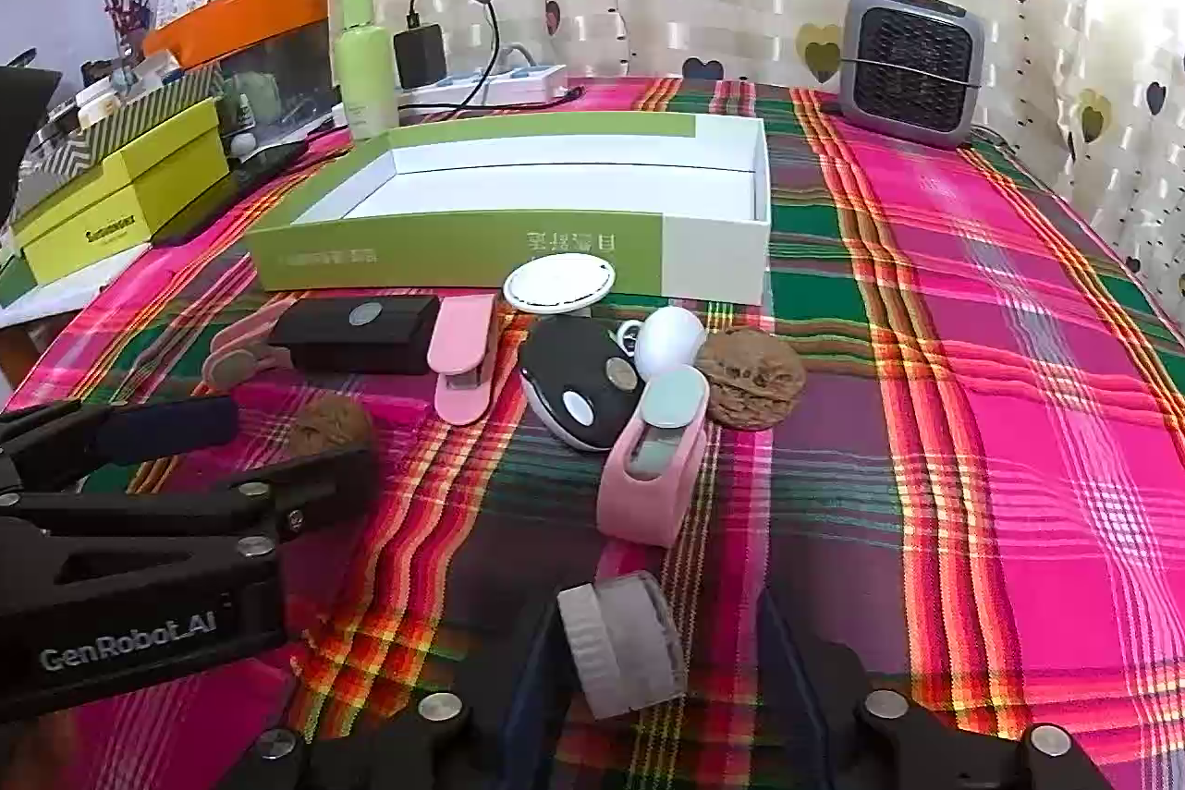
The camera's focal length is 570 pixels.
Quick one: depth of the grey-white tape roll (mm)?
about 99 mm

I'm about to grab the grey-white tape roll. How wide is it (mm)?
about 20 mm

